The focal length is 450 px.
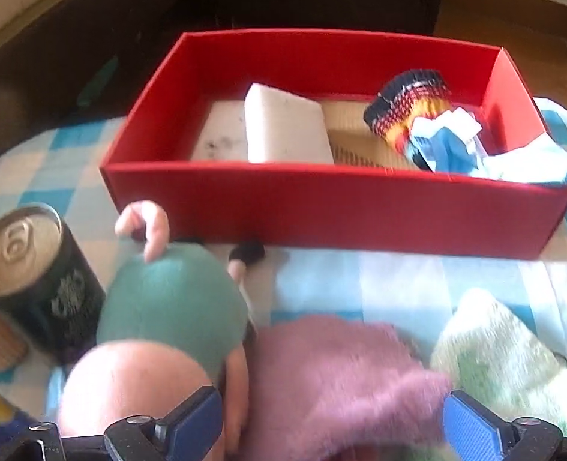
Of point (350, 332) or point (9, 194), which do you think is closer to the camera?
point (350, 332)

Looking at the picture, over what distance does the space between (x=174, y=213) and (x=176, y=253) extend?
0.076m

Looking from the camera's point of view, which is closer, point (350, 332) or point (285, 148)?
point (350, 332)

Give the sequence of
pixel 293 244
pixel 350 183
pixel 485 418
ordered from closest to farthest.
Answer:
pixel 485 418 → pixel 350 183 → pixel 293 244

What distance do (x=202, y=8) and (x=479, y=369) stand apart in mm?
1088

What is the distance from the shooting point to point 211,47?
0.372 m

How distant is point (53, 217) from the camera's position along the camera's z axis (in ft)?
0.641

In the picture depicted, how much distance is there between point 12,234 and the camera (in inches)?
7.54

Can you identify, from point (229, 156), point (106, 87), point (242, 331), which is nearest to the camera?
point (242, 331)

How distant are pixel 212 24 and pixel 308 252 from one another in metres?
0.976

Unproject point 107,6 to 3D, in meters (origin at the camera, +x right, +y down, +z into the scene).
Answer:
(-0.299, -0.381, 0.644)

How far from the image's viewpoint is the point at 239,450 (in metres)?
0.181

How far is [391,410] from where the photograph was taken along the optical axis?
159 millimetres

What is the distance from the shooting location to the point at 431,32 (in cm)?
94.8

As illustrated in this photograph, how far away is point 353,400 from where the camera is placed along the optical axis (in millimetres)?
166

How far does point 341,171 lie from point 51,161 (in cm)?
27.7

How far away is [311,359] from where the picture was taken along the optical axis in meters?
0.200

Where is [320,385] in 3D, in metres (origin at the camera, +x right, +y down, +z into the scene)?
(0.015, 0.065, 0.181)

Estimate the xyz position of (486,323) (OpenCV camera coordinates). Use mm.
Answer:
(111, 49, 224)

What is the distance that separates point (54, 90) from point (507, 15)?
1.244m

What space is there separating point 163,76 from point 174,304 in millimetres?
211

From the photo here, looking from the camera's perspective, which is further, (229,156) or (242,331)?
(229,156)

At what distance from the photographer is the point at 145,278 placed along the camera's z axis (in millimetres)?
194
